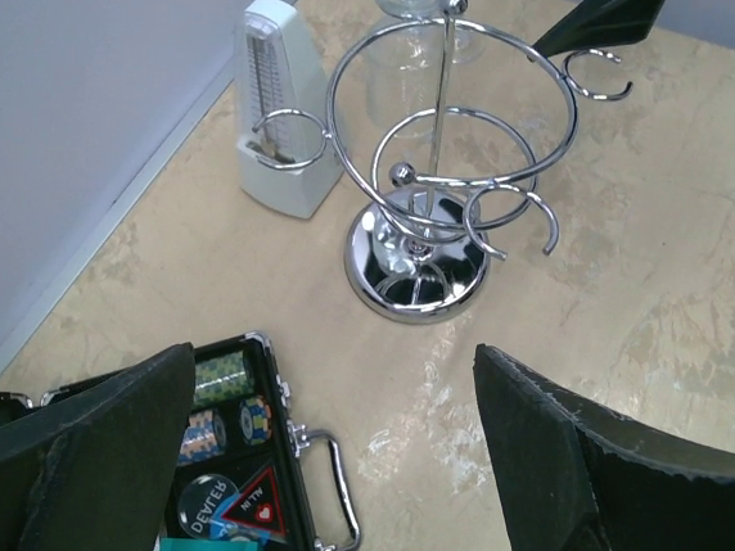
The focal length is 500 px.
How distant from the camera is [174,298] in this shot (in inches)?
19.96

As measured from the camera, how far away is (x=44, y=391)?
47.1 centimetres

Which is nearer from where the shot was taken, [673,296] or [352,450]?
[352,450]

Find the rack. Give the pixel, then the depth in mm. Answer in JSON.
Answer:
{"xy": [436, 181], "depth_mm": 253}

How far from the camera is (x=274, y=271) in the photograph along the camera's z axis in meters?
0.516

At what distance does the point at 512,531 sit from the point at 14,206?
523mm

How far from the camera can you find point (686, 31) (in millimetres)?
645

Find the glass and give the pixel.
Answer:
[410,40]

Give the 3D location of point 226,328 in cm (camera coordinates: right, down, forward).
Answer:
(-13.9, 5.2, 49.2)

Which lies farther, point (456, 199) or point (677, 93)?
point (677, 93)

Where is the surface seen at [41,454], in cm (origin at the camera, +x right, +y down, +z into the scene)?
(-5.0, 2.7, 7.5)

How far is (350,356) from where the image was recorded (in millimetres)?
478

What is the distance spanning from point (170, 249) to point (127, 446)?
46.1cm

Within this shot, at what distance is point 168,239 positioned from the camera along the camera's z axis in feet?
1.755

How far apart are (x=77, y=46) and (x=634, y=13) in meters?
0.468

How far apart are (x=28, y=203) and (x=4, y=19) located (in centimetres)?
16.3

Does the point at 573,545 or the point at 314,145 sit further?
the point at 314,145

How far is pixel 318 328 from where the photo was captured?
49.0 cm

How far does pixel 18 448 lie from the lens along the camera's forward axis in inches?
2.93
